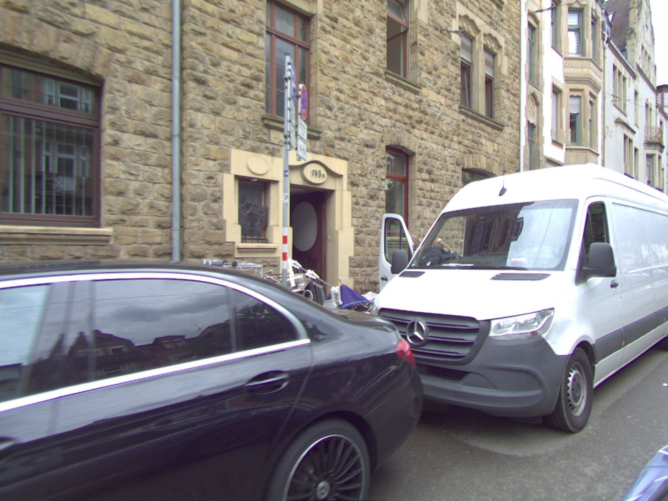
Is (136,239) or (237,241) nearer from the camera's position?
(136,239)

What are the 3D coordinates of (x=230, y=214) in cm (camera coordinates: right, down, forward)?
(-158, -53, 635)

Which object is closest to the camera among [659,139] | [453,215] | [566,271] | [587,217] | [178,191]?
[566,271]

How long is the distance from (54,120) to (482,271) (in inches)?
212

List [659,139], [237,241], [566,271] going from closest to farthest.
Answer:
[566,271], [237,241], [659,139]

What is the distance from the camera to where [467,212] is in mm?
4847

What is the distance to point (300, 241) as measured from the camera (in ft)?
29.4

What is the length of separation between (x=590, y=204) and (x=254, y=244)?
14.9 feet

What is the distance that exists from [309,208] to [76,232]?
178 inches

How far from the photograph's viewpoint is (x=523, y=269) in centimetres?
369

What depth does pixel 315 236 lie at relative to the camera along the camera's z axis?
28.1 ft

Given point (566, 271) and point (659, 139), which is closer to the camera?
point (566, 271)

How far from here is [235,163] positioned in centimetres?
640

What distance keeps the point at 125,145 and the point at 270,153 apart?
7.13 feet

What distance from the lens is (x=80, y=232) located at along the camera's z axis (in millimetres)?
5110

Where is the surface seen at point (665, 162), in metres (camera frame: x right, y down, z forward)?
(25.53, -6.55, 31.55)

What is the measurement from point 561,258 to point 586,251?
0.91 ft

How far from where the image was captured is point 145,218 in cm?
570

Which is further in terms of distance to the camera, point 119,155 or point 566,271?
point 119,155

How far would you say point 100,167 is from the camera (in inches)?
217

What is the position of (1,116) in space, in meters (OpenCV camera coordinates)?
(-3.90, -1.51, 4.89)

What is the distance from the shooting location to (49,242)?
16.3 feet

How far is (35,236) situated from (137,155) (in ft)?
5.10
